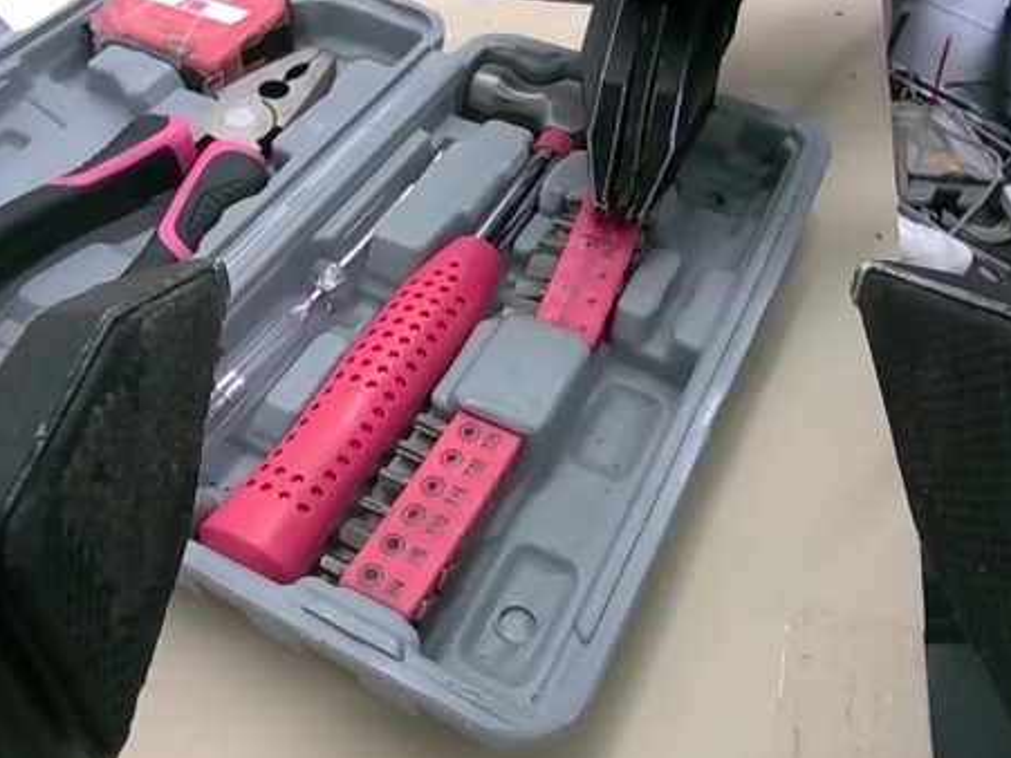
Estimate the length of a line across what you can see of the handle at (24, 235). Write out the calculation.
Actual span ≈ 1.5 cm
Opposite edges: (5, 205), (39, 258)
Span in pixels = sqrt((39 - 5)^2 + (258 - 205)^2) = 63 px
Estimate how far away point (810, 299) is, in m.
0.252
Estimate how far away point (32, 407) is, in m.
0.063
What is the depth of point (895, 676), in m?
0.180
